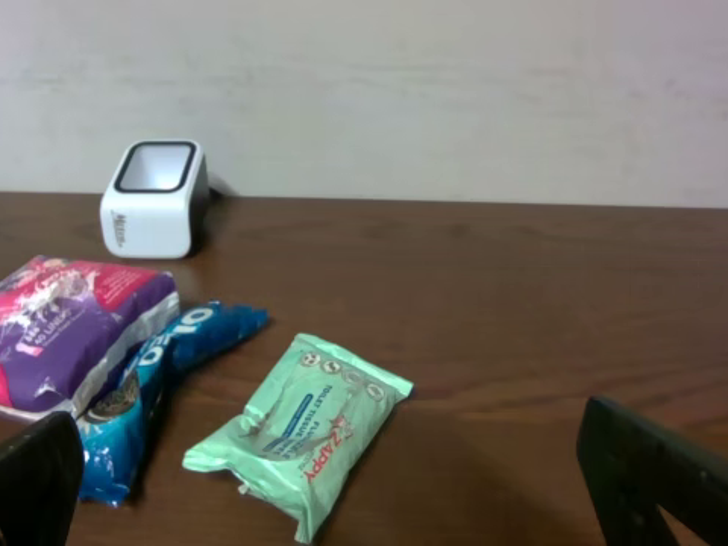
Since the scanner won't move, the green pack must go to the left in the image to meet it.
Sliding the green pack over to the scanner would move it in the image in this vertical direction: up.
the scanner is the destination; in depth from the camera, the green pack goes farther
